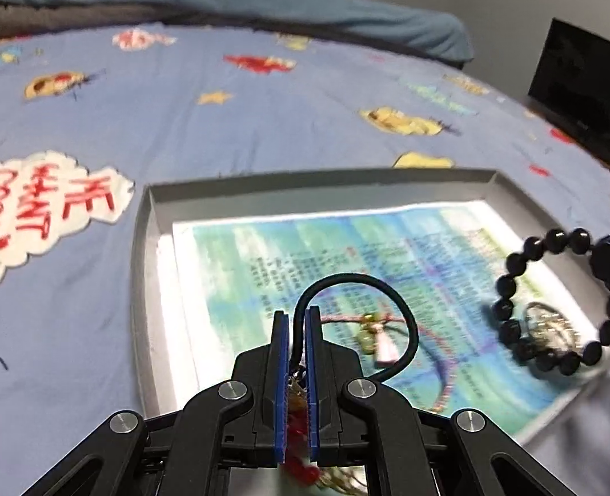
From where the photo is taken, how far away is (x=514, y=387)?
0.523 feet

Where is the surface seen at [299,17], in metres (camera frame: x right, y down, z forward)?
(-0.013, -0.651, 0.843)

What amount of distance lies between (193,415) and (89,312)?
0.118m

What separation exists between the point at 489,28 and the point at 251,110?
2105 mm

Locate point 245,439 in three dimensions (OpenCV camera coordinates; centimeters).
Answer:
(-1.3, 4.1, 6.7)

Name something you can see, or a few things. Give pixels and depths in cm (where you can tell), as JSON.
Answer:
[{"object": "charm", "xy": [378, 329], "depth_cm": 17.4}, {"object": "gray tray", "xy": [144, 269], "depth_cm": 15.4}, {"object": "bed", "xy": [41, 132], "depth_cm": 26.7}, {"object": "black bead bracelet", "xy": [521, 280]}]

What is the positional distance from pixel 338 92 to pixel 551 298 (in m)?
0.410

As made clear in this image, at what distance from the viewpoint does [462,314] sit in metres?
0.197

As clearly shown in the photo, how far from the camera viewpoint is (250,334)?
163 millimetres

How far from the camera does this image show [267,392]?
81mm

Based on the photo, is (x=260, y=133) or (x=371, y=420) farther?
(x=260, y=133)

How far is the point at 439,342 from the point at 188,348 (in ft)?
0.426

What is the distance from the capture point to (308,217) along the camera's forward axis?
23.6 centimetres

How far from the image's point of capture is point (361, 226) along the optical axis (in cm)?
24.1

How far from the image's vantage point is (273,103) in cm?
40.9

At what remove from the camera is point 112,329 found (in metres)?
0.149

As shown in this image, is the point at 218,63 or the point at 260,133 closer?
the point at 260,133

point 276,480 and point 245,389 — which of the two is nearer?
point 245,389
